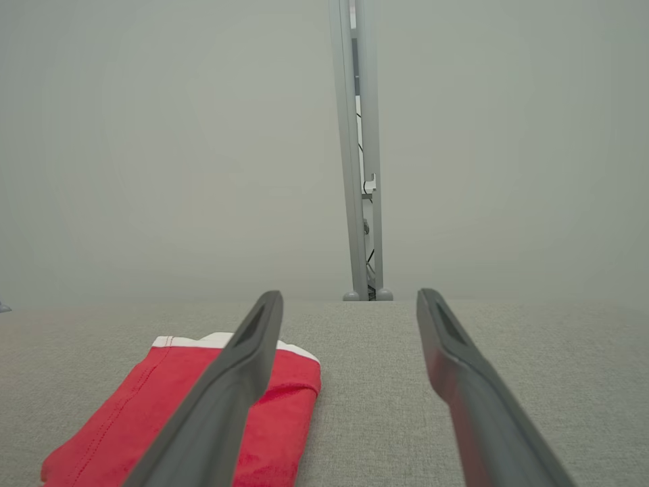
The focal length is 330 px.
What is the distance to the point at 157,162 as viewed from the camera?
2.370 feet

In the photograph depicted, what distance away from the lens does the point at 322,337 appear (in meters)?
0.369

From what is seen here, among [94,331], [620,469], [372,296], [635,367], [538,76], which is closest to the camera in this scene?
[620,469]

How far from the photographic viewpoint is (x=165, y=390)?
0.249 metres

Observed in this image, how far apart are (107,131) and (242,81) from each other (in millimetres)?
306

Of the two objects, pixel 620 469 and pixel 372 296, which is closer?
pixel 620 469

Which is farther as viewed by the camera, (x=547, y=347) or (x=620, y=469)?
(x=547, y=347)

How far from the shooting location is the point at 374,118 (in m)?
0.644

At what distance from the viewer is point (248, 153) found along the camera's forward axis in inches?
27.21

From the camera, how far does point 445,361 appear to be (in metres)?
0.079

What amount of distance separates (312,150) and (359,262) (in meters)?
0.254

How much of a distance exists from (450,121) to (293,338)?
492 mm

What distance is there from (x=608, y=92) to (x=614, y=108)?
0.100ft

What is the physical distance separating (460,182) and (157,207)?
2.092 feet

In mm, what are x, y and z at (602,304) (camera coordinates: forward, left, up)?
(406, -366, -80)

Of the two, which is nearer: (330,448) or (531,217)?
(330,448)

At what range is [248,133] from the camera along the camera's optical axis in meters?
0.680

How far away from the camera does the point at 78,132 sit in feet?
2.375

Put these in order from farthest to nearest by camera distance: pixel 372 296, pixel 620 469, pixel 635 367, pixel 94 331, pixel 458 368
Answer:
pixel 372 296
pixel 94 331
pixel 635 367
pixel 620 469
pixel 458 368

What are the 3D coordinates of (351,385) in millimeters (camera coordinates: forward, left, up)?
(286, -24, -126)

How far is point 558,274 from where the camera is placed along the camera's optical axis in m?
0.663

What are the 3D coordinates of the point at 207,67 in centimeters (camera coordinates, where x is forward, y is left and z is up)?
(65.3, 21.7, 32.4)

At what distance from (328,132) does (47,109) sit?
0.579m
